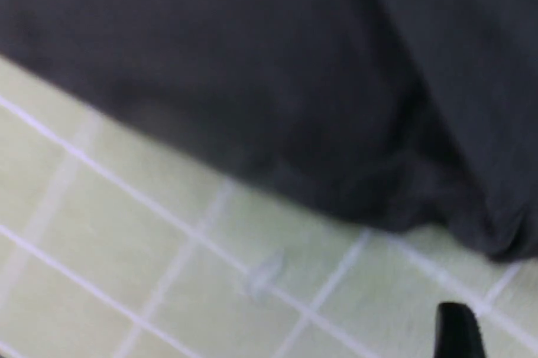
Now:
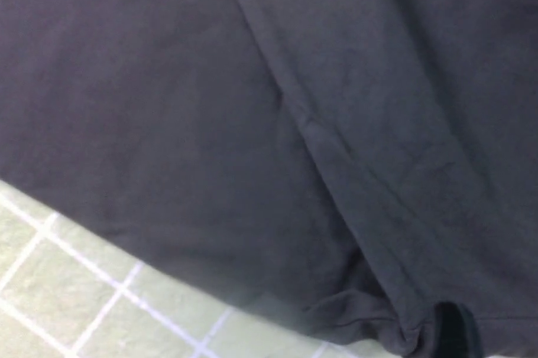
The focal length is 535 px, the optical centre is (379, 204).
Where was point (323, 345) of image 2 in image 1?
[365, 234]
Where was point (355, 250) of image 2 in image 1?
[412, 94]
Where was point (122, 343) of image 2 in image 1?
[89, 228]
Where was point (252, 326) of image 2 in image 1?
[264, 207]
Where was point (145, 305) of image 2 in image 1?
[110, 175]
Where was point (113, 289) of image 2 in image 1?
[61, 150]
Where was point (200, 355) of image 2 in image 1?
[197, 245]
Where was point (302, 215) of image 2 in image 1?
[329, 40]
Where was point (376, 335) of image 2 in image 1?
[445, 221]
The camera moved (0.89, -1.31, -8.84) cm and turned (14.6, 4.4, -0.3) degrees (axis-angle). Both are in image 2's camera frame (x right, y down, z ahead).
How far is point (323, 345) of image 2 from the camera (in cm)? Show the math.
Same point in image 1: (365, 234)
Lens distortion: small
Without the rotation = (365, 234) rotated by (-14.6, -4.4, 0.3) degrees = (321, 376)
Parallax in y = 376 − 345 = 31 px
Pixels from centre = 376 − 204 = 172 px
Depth = (focal length × move down − pixels from centre × move ahead) / parallax = (535 × (-1.31) − 172 × (-8.84)) / 31 = (-700.85 − (-1520.48)) / 31 = 819.63 / 31 = 26.4 cm
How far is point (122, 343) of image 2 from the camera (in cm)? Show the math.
Same point in image 1: (89, 228)
Lens distortion: small
Without the rotation = (89, 228) rotated by (-14.6, -4.4, 0.3) degrees = (17, 372)
Parallax in x = 17 − 122 = -105 px
Pixels from centre = 17 − 379 = -362 px
Depth = (focal length × move right − pixels from centre × move ahead) / parallax = (535 × 0.89 − (-362) × (-8.84)) / (-105) = (476.15 − 3200.08) / (-105) = -2723.93 / (-105) = 25.9 cm
